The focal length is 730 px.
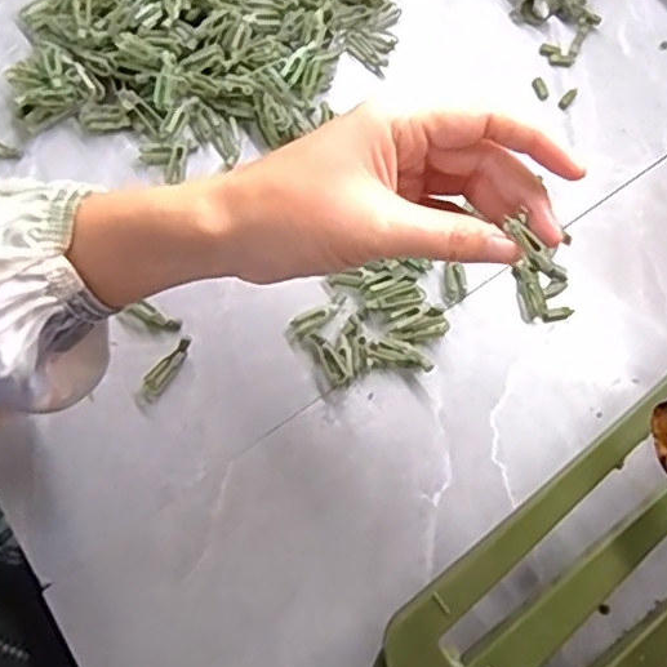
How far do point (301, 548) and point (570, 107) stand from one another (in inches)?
13.16

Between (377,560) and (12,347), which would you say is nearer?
(12,347)

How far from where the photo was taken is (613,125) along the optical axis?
19.08 inches

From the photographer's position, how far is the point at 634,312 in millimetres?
447

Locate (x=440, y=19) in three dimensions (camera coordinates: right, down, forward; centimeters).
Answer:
(7.8, -23.0, 50.8)

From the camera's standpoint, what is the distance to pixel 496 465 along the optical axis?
1.374 ft

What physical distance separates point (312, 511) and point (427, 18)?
34.7 cm

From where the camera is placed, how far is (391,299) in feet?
1.429

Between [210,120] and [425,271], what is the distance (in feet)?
0.571

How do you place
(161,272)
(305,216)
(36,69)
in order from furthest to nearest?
(36,69) > (161,272) > (305,216)

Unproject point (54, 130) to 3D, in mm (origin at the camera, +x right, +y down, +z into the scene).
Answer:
(-182, -135, 481)

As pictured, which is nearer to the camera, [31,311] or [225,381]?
[31,311]

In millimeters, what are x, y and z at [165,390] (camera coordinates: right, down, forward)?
(-94, 29, 432)

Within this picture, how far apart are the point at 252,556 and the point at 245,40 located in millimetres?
318

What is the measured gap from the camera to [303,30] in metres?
0.480

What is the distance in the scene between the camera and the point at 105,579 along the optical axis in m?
0.400

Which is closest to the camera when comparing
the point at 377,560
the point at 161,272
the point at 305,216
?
the point at 305,216

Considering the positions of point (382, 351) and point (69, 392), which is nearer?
point (69, 392)

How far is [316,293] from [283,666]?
0.196 metres

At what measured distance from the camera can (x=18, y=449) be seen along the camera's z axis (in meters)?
0.420

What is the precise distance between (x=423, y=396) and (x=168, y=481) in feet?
0.482

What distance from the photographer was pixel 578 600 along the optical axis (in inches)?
13.52

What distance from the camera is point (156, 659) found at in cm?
39.2
